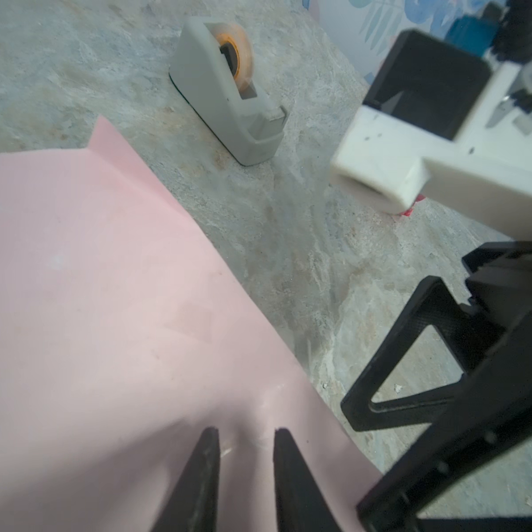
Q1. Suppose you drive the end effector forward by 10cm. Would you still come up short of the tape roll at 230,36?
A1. Yes.

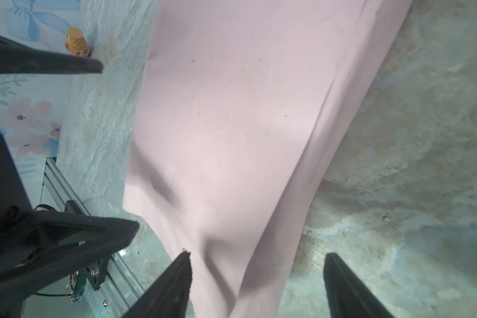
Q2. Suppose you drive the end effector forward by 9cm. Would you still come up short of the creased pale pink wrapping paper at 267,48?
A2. No.

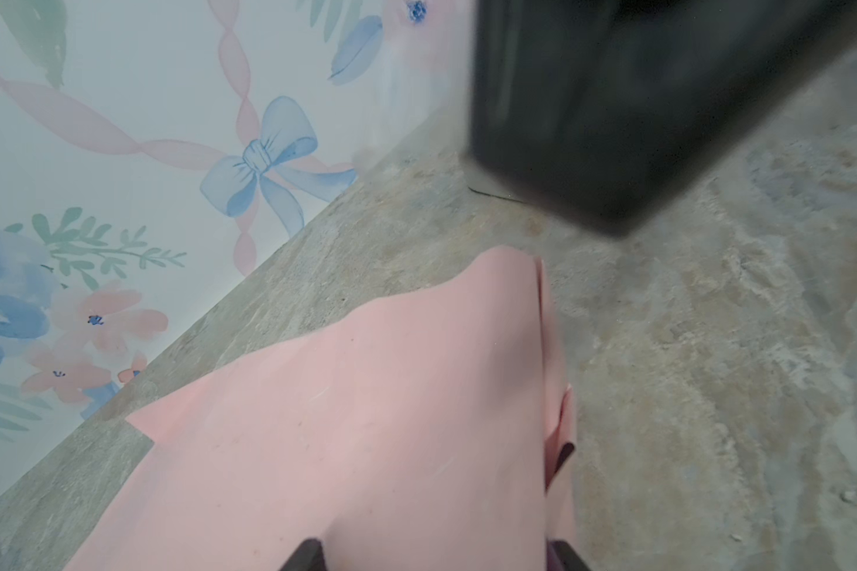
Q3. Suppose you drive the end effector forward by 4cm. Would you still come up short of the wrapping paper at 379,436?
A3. No.

